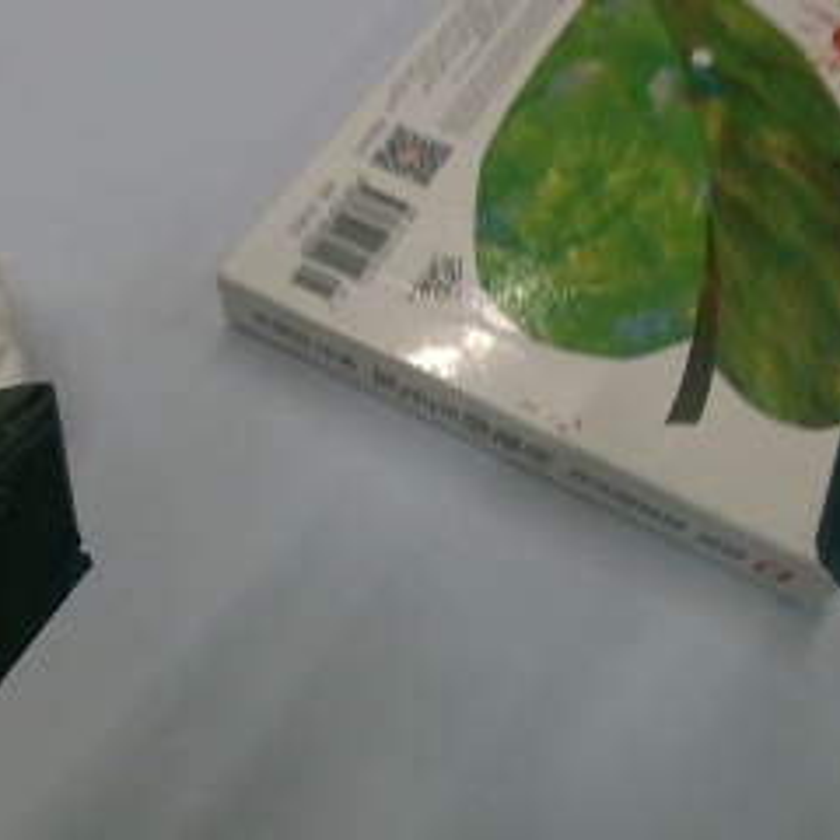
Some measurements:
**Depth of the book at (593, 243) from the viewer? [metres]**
about 0.159 metres

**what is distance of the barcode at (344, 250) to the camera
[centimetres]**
about 15.4 centimetres

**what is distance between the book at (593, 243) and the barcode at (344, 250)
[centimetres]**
about 5.2 centimetres

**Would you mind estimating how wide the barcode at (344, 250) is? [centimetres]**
about 1.3 centimetres

